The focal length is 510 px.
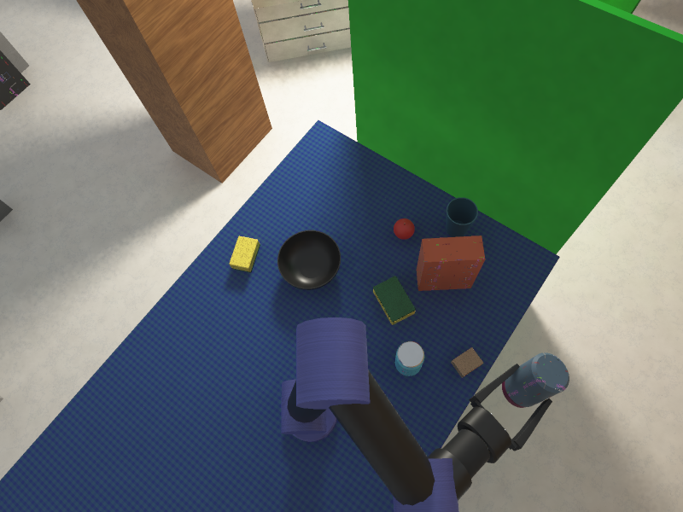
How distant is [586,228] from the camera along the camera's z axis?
242.4 centimetres

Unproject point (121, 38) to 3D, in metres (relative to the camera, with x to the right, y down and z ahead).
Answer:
(-0.814, -0.804, 1.899)

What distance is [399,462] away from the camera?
0.755 metres

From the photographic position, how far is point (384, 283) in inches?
55.89

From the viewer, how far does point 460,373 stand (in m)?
1.328

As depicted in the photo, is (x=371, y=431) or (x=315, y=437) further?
(x=315, y=437)

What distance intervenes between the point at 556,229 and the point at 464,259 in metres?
0.667

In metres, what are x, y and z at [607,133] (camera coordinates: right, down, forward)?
(0.665, -0.306, 1.283)

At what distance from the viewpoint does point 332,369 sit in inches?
26.98

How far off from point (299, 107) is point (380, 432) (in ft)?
7.727

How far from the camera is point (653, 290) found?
2286 millimetres

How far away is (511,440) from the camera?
89.9cm

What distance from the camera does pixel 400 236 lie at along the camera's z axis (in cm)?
147.5

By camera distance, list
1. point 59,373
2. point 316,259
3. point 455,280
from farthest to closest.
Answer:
point 59,373, point 316,259, point 455,280

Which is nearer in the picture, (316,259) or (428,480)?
(428,480)

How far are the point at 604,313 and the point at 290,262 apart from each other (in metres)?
1.534

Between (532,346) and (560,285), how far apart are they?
324mm
